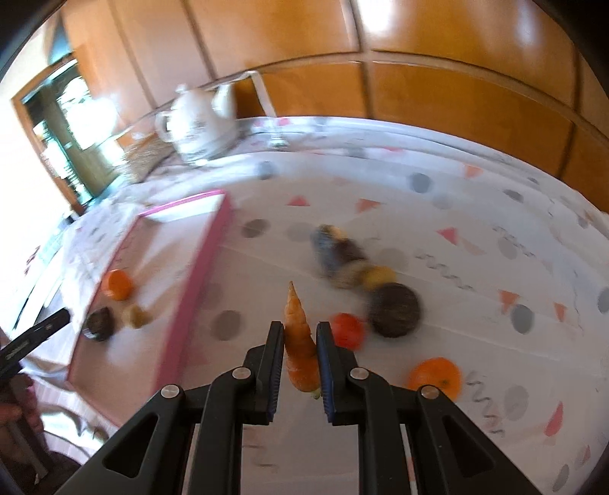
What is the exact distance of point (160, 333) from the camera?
7.92 inches

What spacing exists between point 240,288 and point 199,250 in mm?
57

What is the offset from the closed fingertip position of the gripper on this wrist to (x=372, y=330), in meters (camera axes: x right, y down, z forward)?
(0.055, 0.014, 0.041)

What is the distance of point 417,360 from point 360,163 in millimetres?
244

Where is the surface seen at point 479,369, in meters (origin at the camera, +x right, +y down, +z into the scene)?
(0.140, 0.081, 0.128)

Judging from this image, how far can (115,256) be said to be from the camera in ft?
0.892

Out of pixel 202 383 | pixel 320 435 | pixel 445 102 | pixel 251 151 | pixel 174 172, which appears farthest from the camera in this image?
pixel 174 172

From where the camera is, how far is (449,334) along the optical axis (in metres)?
0.153

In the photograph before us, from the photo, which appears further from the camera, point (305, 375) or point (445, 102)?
point (445, 102)

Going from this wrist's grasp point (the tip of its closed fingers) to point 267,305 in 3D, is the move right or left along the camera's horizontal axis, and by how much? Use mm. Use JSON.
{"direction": "left", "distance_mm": 29}

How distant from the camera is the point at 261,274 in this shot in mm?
223

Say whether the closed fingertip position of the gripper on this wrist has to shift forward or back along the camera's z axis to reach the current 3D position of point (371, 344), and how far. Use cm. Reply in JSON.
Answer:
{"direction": "forward", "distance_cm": 3.5}

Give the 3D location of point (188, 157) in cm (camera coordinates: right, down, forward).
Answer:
(-24.3, -23.7, 43.4)

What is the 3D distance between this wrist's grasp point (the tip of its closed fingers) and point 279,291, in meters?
0.083

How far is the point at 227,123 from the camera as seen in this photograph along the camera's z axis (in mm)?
409

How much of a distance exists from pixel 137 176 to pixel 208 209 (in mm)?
441

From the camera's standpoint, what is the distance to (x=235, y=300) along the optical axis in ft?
0.693

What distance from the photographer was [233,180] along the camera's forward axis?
0.343 metres

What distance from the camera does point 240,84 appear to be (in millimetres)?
402

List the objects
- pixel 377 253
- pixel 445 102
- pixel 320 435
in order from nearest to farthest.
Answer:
pixel 320 435, pixel 377 253, pixel 445 102

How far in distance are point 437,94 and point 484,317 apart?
0.332 m

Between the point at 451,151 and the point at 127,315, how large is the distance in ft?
1.549

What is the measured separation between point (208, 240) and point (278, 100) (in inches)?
14.47

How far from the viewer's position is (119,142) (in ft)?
3.100

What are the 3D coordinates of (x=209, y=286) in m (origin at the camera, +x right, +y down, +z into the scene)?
(-0.092, 0.021, 0.226)

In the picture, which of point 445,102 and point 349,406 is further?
point 445,102

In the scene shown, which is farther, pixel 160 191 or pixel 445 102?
pixel 160 191
